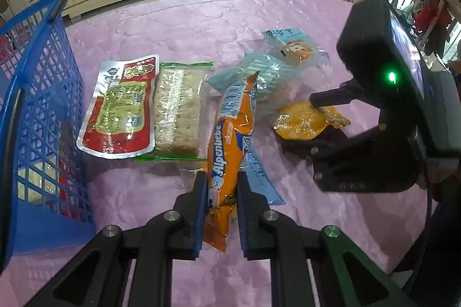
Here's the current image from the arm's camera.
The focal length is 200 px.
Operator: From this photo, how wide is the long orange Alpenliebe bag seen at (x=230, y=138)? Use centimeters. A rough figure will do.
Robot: about 2 centimeters
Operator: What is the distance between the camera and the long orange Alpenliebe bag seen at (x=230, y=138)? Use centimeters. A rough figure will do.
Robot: about 11 centimeters
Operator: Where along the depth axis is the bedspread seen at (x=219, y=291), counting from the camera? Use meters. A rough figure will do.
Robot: about 0.12 meters
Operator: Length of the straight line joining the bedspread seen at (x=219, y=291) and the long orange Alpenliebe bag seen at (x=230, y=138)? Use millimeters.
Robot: about 131 millimeters
